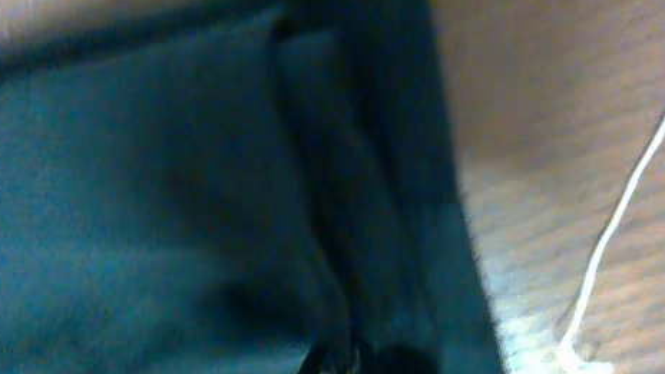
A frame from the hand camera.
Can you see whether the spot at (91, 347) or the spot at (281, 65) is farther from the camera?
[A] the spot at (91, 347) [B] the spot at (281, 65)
A
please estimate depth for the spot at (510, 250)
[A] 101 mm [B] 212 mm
A
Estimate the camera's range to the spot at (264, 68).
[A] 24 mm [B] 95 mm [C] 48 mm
B
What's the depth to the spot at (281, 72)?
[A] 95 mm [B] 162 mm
A
